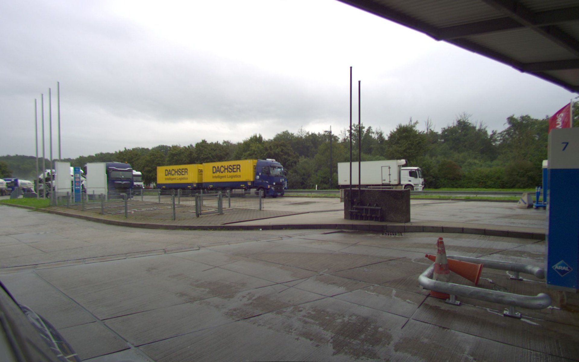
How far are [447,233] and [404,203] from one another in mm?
1552

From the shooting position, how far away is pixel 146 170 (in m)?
67.1

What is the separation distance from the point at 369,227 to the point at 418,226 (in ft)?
4.51

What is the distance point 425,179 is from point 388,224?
34411mm

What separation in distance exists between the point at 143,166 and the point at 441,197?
62733mm

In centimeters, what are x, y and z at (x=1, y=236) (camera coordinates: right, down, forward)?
(-859, 168, 911)

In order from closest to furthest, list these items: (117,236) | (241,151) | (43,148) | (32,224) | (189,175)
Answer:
(117,236)
(32,224)
(43,148)
(189,175)
(241,151)

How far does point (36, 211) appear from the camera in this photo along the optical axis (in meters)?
18.6

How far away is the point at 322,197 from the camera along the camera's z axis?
99.0ft

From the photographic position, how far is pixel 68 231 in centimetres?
1026

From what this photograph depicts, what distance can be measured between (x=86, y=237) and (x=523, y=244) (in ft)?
37.4

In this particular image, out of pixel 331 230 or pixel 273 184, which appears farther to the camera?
pixel 273 184

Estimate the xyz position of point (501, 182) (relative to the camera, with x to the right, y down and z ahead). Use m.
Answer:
(27.05, 0.29, 37.53)

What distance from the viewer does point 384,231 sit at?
9137 mm

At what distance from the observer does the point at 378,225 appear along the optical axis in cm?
924

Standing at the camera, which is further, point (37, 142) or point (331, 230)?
point (37, 142)

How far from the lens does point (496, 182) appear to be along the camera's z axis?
123ft

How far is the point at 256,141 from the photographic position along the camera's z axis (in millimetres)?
56444

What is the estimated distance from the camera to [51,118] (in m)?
26.8

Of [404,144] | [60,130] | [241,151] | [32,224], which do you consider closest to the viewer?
[32,224]

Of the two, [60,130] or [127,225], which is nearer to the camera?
[127,225]

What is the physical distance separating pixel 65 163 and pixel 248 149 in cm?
3442

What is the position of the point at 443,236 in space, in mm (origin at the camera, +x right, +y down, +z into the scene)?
(4178, 1451, 7930)
